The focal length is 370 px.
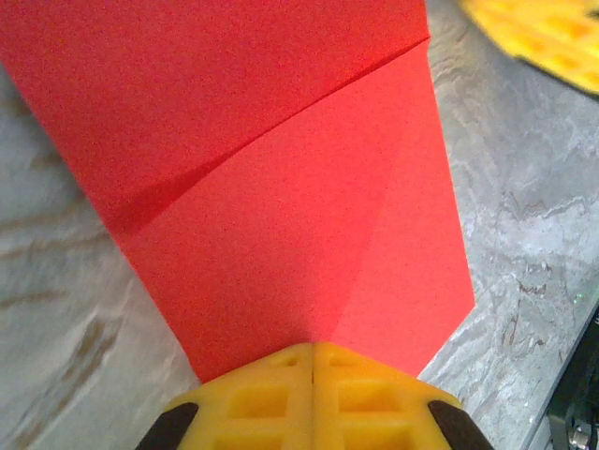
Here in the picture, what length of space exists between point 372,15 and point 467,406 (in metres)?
0.154

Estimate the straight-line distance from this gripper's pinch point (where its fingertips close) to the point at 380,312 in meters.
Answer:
0.027

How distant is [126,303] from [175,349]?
0.046 ft

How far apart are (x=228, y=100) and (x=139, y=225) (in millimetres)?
28

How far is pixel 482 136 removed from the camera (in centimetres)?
13.3

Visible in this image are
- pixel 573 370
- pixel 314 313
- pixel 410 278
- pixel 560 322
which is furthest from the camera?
pixel 573 370

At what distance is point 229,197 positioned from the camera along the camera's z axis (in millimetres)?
72

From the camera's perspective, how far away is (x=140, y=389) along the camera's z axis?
70 millimetres

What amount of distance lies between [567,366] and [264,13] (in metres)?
0.280

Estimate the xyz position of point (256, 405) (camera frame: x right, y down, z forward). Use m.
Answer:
(-0.009, 0.036, 0.072)

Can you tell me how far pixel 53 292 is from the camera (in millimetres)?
59

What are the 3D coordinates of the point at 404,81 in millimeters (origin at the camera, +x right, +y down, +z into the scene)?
(27, -39, 99)

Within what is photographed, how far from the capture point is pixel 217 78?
6.7cm

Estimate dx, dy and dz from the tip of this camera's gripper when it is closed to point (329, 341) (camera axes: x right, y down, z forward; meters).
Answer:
(0.005, -0.005, 0.003)

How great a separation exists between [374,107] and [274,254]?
46 mm

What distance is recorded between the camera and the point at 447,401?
0.206ft

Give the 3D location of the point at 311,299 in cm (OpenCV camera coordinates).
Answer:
(0.2, 1.8, 8.9)

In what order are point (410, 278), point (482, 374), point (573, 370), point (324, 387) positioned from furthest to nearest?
point (573, 370), point (482, 374), point (410, 278), point (324, 387)

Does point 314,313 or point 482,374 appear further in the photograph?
point 482,374

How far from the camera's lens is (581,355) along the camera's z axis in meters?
0.242

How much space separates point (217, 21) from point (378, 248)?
0.068 metres

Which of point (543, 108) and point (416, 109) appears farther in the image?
point (543, 108)

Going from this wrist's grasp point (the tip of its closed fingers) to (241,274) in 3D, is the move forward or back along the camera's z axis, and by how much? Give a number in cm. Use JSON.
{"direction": "back", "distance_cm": 1.7}

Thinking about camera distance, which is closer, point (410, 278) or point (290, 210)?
point (290, 210)

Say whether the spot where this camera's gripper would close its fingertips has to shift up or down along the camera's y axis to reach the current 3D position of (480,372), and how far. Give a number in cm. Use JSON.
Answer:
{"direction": "down", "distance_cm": 2.9}

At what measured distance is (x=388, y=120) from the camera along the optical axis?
98mm

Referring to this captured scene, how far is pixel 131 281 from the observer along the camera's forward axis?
66 millimetres
